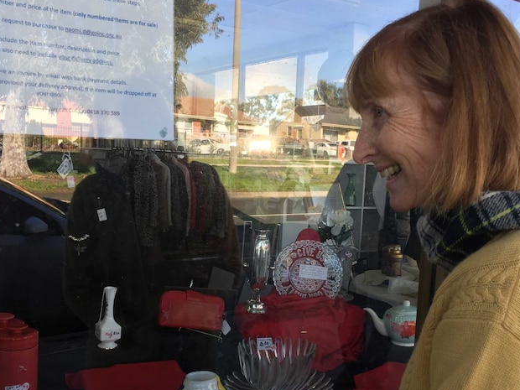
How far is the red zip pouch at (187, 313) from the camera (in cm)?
181.4
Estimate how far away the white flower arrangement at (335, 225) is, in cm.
238.3
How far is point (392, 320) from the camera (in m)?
2.014
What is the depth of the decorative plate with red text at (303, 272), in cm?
205.5
